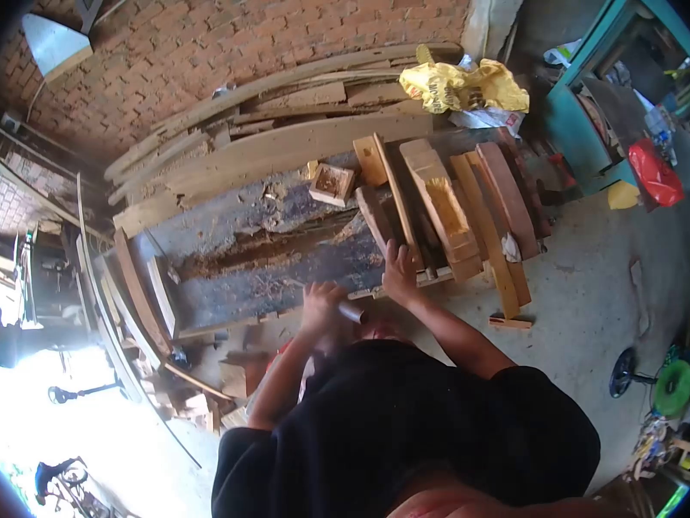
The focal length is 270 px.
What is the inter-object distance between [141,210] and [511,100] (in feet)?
6.706

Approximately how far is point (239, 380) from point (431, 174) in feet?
4.226

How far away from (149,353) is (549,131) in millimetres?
2312

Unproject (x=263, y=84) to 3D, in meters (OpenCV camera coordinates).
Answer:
(-0.441, -0.927, 1.149)

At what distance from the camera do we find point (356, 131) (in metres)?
1.091

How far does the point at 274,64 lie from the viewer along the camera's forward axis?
119.3cm

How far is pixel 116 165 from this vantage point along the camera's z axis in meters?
1.076

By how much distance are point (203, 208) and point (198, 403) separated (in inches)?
49.44

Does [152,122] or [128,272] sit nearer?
[128,272]

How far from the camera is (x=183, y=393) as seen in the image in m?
1.310

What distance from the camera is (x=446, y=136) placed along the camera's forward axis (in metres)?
0.686

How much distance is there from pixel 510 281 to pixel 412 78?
1.057 meters

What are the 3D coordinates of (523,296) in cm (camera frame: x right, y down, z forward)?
(49.6, 10.4, 61.5)

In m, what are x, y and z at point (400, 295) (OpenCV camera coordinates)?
(0.113, 0.074, 0.529)

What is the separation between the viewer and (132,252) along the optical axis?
78.8 centimetres

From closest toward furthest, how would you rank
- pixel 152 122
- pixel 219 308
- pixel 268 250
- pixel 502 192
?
pixel 502 192, pixel 219 308, pixel 268 250, pixel 152 122

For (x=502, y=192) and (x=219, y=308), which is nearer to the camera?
(x=502, y=192)

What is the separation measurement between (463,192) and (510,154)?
0.754 feet

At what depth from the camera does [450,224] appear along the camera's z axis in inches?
26.37

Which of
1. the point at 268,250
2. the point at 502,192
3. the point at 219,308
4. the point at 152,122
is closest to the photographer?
the point at 502,192

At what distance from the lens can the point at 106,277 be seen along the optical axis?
76.2 cm

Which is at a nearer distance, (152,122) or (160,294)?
(160,294)

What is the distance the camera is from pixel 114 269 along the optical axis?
76.6 centimetres
